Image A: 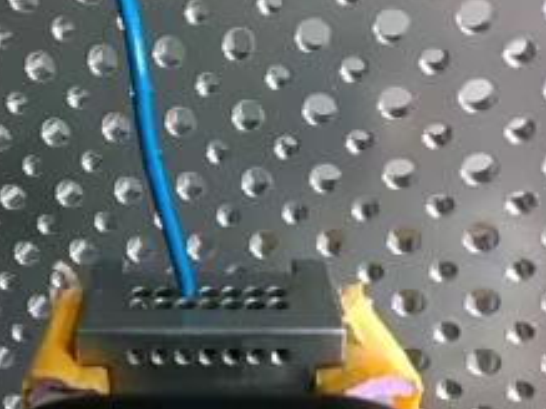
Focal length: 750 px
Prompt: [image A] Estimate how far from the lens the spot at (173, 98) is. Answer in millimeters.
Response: 213 mm

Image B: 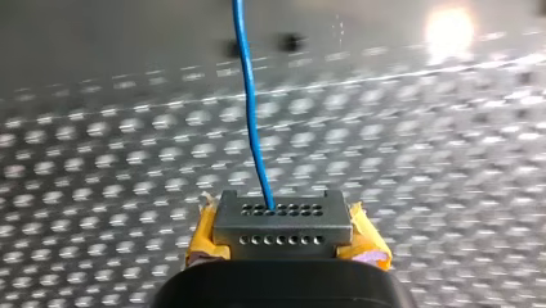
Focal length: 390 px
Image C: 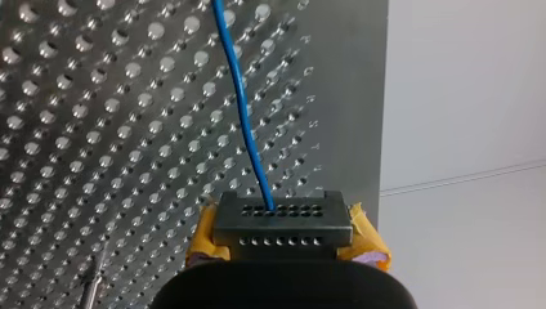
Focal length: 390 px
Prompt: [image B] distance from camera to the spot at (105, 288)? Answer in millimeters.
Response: 267 mm

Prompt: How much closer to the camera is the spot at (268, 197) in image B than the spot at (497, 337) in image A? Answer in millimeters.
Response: 97 mm

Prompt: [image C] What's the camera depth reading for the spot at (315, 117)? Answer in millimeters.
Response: 263 mm

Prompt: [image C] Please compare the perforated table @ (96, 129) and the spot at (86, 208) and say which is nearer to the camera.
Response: the perforated table @ (96, 129)

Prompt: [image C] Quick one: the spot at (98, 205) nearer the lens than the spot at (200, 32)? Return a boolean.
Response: false

